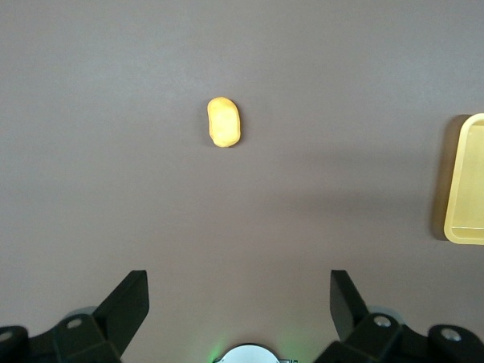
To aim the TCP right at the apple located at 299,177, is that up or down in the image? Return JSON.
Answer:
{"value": null}
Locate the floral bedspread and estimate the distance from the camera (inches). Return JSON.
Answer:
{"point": null, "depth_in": null}
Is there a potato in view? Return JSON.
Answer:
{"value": true}
